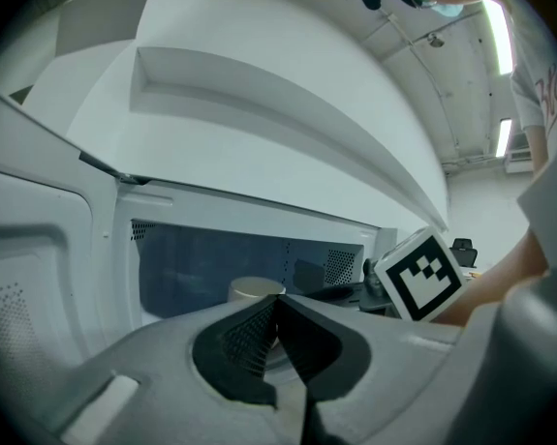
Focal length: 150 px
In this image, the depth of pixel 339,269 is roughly 0.243 metres.
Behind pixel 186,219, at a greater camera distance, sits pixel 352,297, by 0.034 metres.
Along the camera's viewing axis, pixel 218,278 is 0.367 metres out.
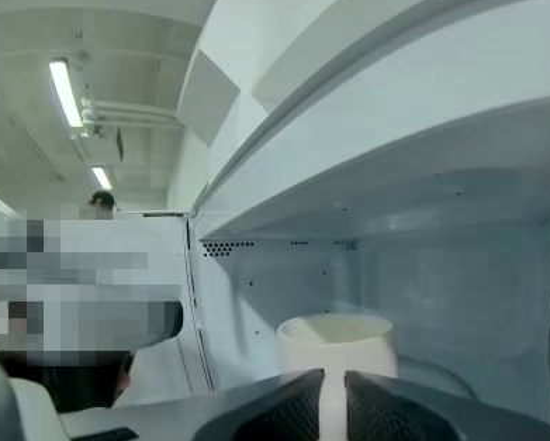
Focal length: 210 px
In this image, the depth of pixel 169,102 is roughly 2.902 metres.
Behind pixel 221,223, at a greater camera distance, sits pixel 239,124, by 0.496 metres.
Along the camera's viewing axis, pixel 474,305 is 0.171 metres out.
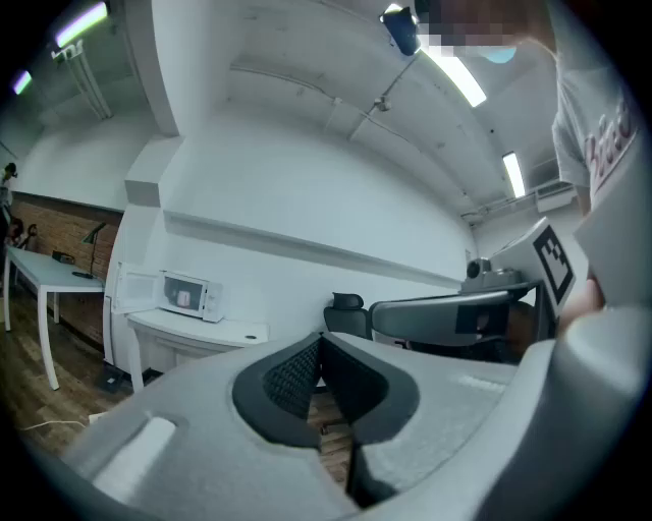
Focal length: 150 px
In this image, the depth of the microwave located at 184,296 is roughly 0.784 metres.
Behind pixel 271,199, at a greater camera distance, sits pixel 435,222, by 1.066 metres.
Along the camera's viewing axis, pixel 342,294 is 1.416 metres out.
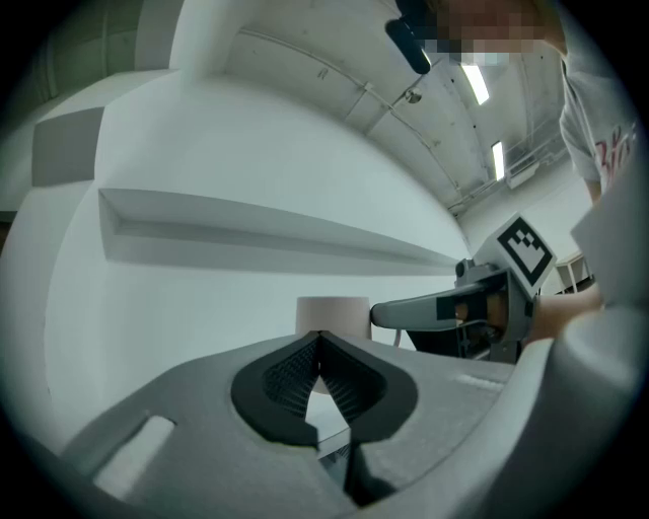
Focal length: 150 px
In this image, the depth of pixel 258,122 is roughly 0.600 metres.
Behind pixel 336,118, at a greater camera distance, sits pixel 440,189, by 1.364 metres.
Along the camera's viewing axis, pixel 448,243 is 1.569 metres out.
